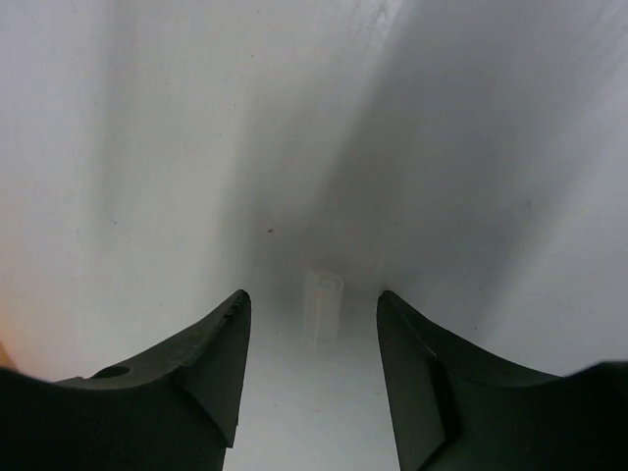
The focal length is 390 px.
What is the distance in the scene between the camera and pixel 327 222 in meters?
0.133

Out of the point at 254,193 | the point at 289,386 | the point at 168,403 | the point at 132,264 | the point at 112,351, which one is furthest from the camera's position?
the point at 112,351

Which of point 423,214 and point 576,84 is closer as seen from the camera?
point 576,84

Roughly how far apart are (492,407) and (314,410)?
16.3cm

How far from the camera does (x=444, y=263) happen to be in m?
0.131

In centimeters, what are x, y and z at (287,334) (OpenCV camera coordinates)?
(-1.4, 4.2, 17.0)

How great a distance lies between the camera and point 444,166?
11.2 centimetres

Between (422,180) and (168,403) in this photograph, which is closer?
(168,403)

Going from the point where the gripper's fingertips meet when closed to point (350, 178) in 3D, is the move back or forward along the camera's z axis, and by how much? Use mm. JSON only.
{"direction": "back", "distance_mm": 27}

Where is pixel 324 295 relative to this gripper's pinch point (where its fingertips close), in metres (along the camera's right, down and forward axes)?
(0.004, -0.001, 0.003)

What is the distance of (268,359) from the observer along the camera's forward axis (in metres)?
0.183

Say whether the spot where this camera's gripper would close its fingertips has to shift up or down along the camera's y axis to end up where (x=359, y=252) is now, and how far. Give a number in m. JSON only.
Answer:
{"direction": "up", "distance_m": 0.018}

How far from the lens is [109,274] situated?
17.6 cm

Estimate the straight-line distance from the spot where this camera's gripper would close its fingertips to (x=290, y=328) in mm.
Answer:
26

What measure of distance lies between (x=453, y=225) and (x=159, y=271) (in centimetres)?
12.2

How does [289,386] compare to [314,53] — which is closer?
[314,53]

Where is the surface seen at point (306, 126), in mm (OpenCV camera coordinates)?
(-4, -34, 115)

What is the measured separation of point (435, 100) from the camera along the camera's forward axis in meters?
0.103

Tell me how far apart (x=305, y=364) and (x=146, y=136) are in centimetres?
11.7

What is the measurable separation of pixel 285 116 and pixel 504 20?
61 mm

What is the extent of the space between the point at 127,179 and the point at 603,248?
16.1 cm

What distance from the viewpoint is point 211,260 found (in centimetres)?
15.6

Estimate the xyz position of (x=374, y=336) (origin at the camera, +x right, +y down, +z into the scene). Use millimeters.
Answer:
(23, 40, 158)

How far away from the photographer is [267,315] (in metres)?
0.166

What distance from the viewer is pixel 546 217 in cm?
11.4

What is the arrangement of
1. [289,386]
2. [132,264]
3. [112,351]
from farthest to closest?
1. [112,351]
2. [289,386]
3. [132,264]

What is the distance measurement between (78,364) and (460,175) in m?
0.240
